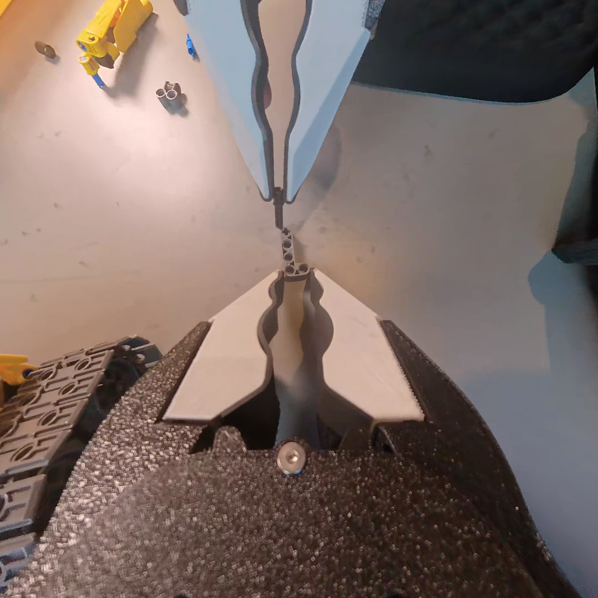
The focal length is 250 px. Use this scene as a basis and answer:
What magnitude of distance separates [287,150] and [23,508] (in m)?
0.143

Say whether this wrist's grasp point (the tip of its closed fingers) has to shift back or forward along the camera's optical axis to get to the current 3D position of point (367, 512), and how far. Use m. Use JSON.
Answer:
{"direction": "back", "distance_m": 0.108}

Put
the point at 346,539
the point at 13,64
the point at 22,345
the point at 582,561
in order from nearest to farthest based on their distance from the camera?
the point at 346,539 → the point at 582,561 → the point at 22,345 → the point at 13,64

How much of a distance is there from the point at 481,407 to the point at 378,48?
22.1cm

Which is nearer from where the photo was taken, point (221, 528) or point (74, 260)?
point (221, 528)

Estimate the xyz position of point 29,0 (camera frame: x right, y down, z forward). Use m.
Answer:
(-0.207, -0.230, 0.193)

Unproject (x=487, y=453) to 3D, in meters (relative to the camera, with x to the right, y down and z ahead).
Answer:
(0.043, 0.035, 0.057)

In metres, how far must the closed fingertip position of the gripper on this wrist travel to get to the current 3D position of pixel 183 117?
0.138

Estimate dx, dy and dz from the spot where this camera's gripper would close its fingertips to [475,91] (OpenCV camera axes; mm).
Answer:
(112, -118, 8)

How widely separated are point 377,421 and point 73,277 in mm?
196

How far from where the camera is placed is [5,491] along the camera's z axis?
0.235 ft

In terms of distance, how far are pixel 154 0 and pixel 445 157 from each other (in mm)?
244

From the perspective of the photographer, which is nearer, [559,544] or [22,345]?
[559,544]

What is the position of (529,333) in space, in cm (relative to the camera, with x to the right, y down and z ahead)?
(13.2, 2.0, 14.3)

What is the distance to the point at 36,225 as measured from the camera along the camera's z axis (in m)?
0.167

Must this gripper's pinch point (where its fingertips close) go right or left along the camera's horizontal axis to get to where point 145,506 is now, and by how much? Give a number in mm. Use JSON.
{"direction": "left", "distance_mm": 27}

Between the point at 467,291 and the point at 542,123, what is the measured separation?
0.122 metres

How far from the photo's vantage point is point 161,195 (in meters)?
0.166

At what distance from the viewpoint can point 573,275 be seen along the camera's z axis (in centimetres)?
14.6

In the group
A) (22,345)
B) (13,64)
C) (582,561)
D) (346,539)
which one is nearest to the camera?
(346,539)

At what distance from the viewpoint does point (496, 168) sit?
6.20 inches

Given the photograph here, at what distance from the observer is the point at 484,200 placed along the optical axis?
15.5 cm

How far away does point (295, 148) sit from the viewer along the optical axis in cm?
10.3

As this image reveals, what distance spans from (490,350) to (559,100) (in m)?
0.169

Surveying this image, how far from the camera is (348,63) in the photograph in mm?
88

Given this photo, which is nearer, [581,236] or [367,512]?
[367,512]

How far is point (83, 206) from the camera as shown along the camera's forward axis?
168mm
